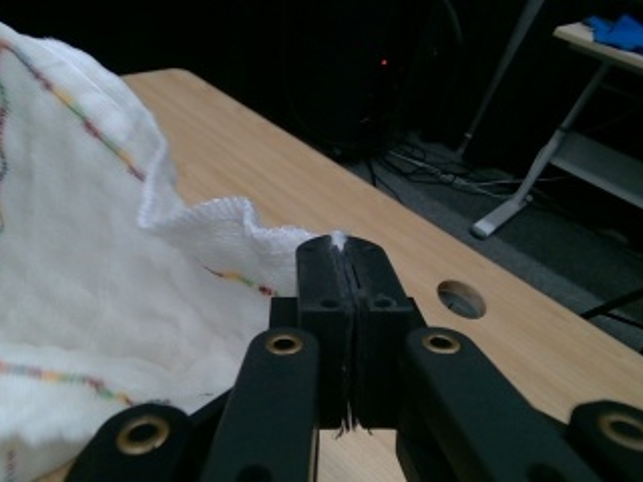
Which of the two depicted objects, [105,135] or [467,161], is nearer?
[105,135]

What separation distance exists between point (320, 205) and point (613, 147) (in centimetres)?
179.3

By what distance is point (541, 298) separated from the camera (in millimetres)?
459

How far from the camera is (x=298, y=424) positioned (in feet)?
0.173

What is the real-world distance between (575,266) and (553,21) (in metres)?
0.940

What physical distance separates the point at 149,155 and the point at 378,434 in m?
0.234

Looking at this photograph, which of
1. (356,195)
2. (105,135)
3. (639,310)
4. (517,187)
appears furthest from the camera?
(517,187)

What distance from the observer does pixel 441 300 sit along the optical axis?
42.1 cm

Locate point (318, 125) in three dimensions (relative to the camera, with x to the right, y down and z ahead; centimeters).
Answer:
(-1.4, -44.6, 168.7)

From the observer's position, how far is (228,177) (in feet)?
1.589

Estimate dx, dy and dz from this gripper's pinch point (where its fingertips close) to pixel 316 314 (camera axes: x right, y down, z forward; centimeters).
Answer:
(-0.4, 0.6, -3.6)

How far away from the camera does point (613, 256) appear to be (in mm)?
1835

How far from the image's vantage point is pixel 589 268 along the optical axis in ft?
5.651

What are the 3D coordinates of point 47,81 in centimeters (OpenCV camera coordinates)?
(-11.5, -6.7, 17.6)

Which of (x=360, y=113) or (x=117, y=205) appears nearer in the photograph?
(x=117, y=205)

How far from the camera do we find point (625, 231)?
1.897 m

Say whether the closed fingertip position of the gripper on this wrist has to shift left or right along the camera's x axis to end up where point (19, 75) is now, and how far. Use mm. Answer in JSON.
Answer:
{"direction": "left", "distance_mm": 130}

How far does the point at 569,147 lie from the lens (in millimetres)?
1771

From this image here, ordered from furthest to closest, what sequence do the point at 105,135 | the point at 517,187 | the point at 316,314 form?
the point at 517,187
the point at 105,135
the point at 316,314

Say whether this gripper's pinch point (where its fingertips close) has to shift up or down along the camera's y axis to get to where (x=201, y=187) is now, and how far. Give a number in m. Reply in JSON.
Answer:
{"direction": "up", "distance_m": 0.063}

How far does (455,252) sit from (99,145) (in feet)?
1.277

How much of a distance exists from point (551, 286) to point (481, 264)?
50.20 inches

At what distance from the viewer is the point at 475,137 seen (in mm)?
2051

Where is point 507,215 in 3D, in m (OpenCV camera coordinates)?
(0.752, -0.102, 1.807)

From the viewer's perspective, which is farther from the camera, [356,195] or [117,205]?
[356,195]

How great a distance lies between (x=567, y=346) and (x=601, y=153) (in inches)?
66.63

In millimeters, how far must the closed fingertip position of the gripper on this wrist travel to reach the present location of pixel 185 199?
356
